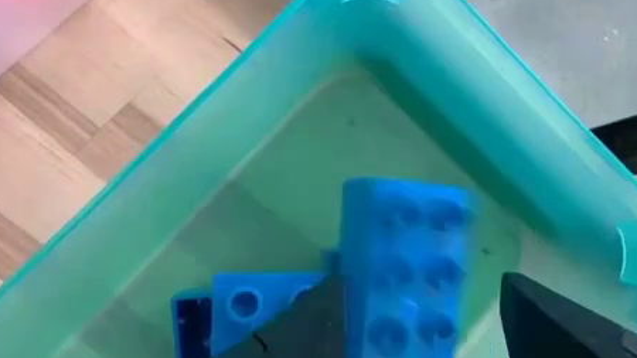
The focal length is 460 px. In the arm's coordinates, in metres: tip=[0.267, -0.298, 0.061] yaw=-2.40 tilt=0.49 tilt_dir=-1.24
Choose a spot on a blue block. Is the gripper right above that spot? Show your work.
Blue block: pixel (405, 310)
Spot straight below the gripper: (418, 287)
Offset right in the picture ≈ -0.003 m
Offset up in the picture ≈ -0.006 m
Picture right, in the arm's axes = (cos(yaw), sin(yaw)) = (cos(-2.40), sin(-2.40)) = (-0.737, -0.675)
Picture up, in the arm's axes = (-sin(yaw), cos(yaw)) = (0.675, -0.737)
Move = offset right × picture right + offset up × picture up = -0.003 × (-0.737, -0.675) + (-0.006) × (0.675, -0.737) = (-0.002, 0.006) m
Target = tip + move = (0.267, -0.298) + (-0.002, 0.006) = (0.265, -0.292) m
Length of the move = √((-0.002)² + 0.006²) = 0.006 m
Lined up (within 0.02 m)? 0.006 < 0.02, so yes
